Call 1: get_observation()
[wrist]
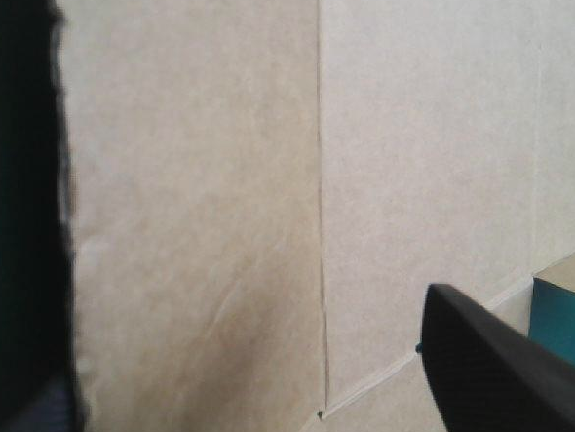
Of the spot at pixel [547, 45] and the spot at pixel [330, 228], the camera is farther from the spot at pixel [547, 45].
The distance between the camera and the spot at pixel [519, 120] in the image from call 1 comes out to 27 cm.
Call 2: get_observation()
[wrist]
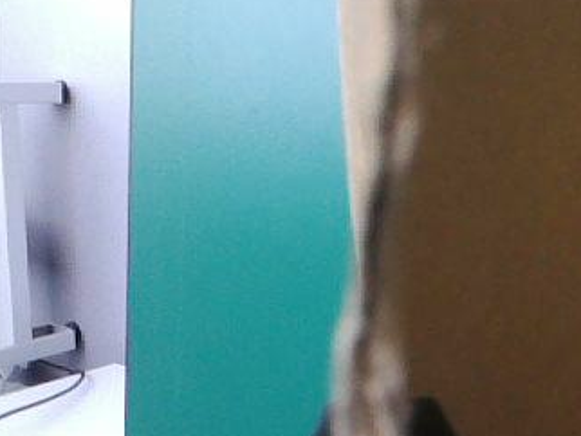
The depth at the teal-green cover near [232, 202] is 50 cm.
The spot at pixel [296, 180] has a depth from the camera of 46 cm.
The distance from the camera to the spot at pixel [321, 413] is 47 cm.
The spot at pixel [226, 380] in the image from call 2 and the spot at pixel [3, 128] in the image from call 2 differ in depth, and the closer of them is the spot at pixel [226, 380] in the image from call 2.
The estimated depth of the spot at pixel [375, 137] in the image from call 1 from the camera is 19 cm.
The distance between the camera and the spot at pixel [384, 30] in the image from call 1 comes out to 18 cm.
